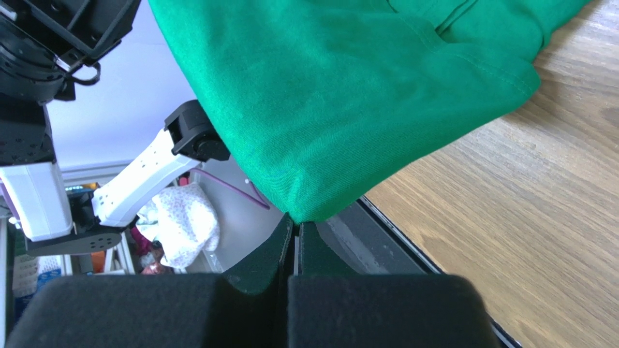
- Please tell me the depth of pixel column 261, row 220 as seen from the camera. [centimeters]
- 61.8 centimeters
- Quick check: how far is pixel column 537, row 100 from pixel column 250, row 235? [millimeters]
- 559 millimeters
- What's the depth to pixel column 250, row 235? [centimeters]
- 67.0 centimeters
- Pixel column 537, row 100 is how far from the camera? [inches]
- 9.0 inches
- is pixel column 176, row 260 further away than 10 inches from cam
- Yes
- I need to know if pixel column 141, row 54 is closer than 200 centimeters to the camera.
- Yes
